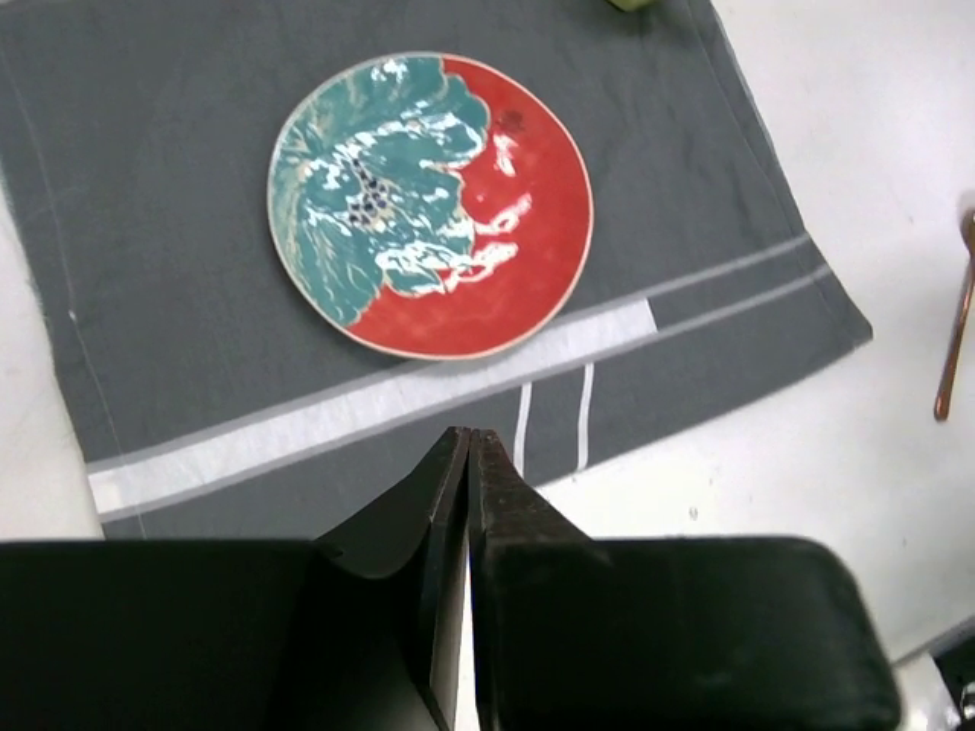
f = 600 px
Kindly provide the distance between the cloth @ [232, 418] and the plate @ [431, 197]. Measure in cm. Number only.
19.6
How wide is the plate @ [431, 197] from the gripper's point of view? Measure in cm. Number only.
21.4
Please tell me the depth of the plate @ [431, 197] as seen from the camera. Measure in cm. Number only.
41.0
